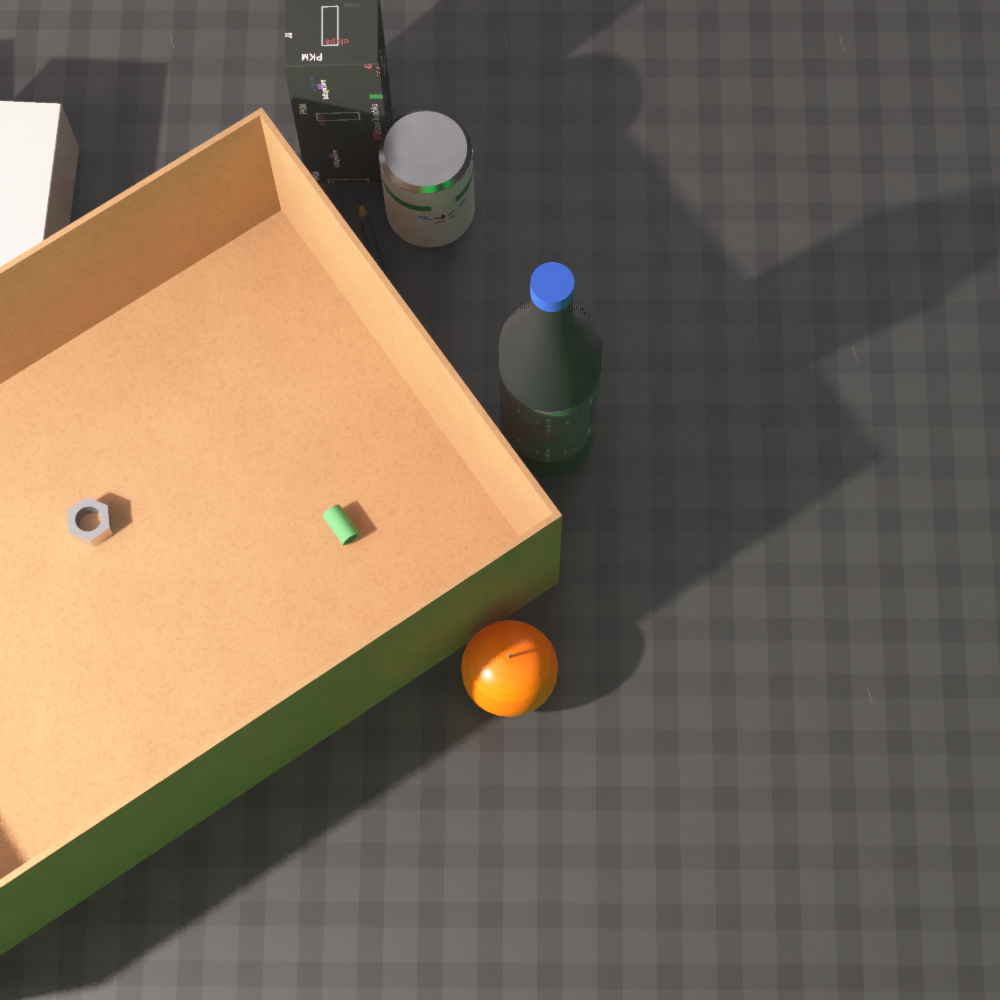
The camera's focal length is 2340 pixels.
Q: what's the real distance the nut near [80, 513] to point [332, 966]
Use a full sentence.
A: Point [332, 966] lies at a distance from the nut near [80, 513] of about 1.3ft.
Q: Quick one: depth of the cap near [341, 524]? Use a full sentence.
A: In camera coordinates, the cap near [341, 524] has a depth of 6.1ft.
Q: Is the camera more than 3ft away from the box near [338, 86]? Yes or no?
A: Yes
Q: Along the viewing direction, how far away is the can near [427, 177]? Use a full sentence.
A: The image puts the can near [427, 177] at a depth of 6.0ft.
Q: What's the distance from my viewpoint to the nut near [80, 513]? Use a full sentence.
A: The nut near [80, 513] is at a depth of 6.1ft.
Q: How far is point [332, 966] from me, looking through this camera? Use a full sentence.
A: By my estimate, point [332, 966] is 5.8ft from the camera.
